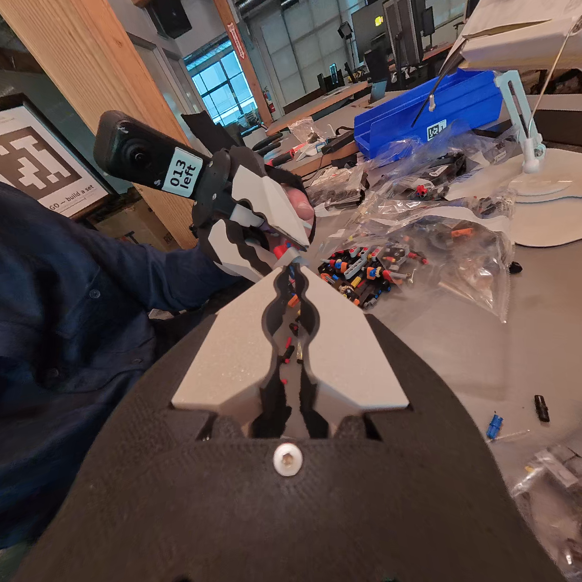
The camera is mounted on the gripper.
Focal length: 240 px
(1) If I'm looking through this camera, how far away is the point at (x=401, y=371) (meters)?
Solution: The point at (x=401, y=371) sits about 0.07m away.
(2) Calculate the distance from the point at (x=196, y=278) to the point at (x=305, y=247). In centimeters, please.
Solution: That's roughly 31cm.
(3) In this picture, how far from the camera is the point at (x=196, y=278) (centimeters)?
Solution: 41cm from the camera.
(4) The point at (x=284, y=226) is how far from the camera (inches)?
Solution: Roughly 6in from the viewpoint.
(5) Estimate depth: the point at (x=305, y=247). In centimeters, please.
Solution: Roughly 15cm.
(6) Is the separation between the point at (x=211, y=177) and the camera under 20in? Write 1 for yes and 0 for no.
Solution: 1
